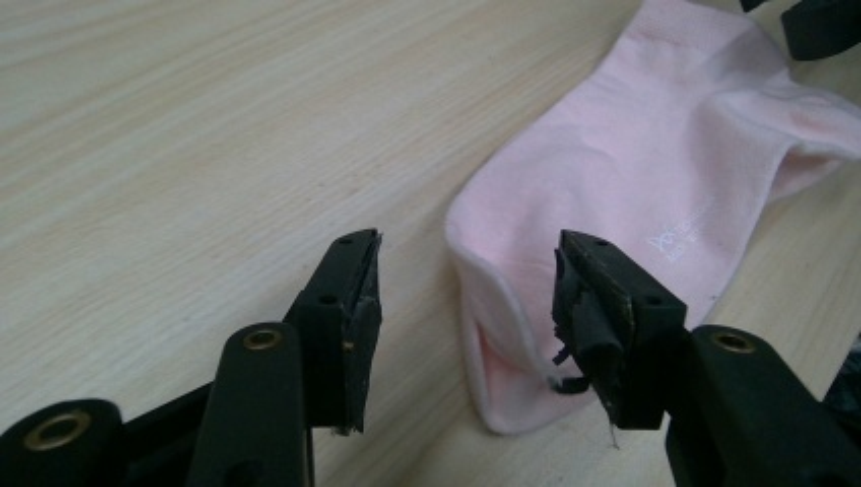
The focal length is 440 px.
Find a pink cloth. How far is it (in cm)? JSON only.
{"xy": [685, 136], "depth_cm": 16.9}
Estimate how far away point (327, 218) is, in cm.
13.6
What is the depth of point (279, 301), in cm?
12.3
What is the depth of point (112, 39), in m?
0.155
